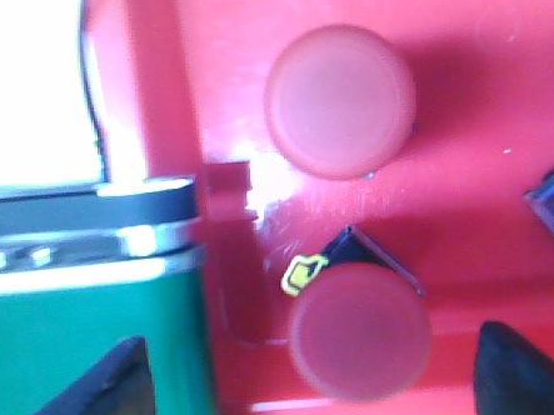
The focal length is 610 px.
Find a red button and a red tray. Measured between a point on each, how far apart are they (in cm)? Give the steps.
Red button: at (359, 334), depth ≈ 16.1 cm
Red tray: at (549, 40), depth ≈ 21.7 cm
Difference in the image plane ≈ 11.6 cm
Depth difference = 21.7 − 16.1 = 5.6 cm
Total distance = √(difference in the image plane² + depth difference²) = √(11.6² + 5.6²) = 12.9 cm
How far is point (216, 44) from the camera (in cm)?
22.5
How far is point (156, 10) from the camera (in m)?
0.21
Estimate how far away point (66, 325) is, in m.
0.17
